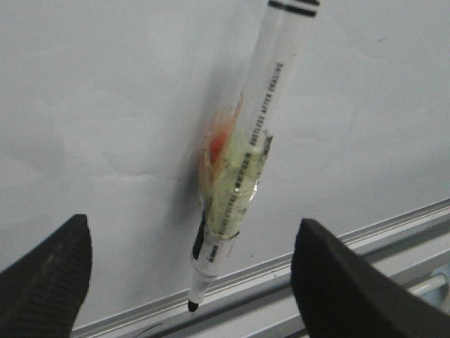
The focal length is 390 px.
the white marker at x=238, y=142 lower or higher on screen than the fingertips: Higher.
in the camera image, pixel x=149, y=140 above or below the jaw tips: Above.
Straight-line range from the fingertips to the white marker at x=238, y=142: 1.5 in.
